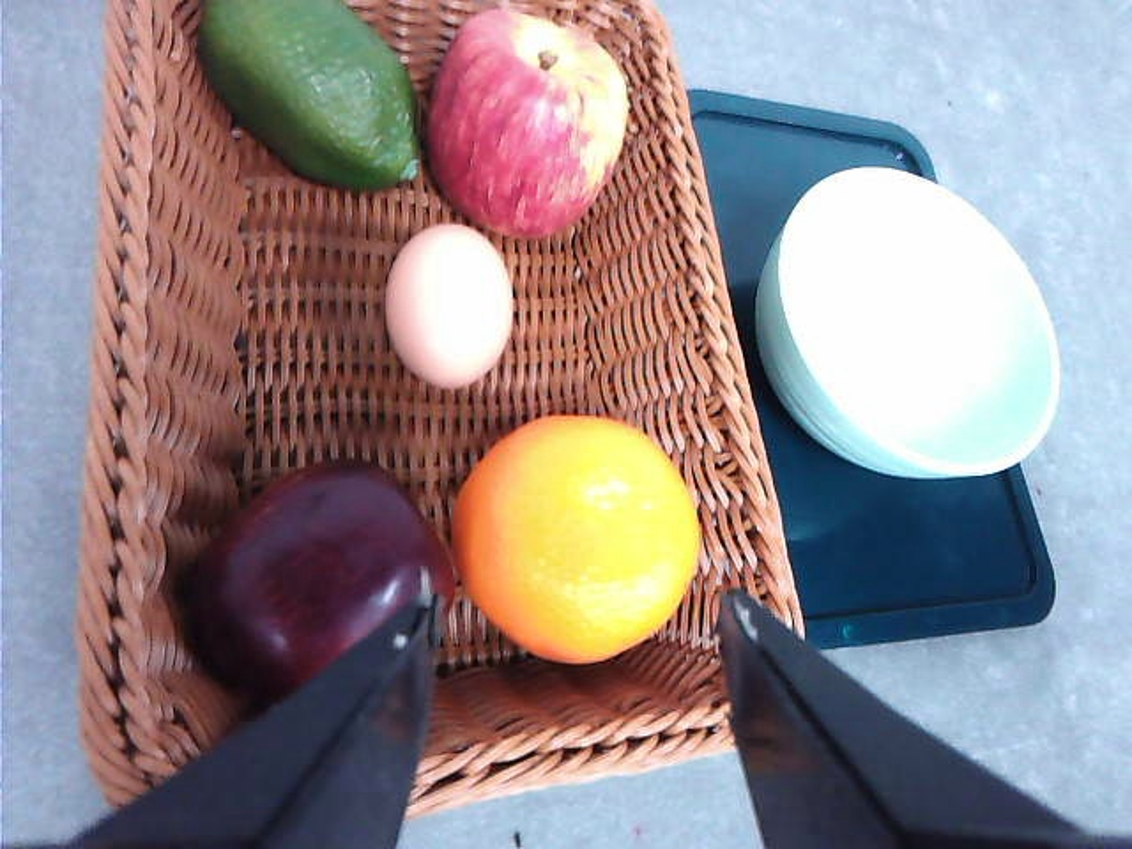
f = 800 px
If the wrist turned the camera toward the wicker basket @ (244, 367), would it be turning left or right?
left
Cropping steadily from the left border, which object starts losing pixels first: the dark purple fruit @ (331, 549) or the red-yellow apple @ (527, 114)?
the dark purple fruit
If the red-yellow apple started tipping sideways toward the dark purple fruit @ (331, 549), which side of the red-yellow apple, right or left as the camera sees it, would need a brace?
left
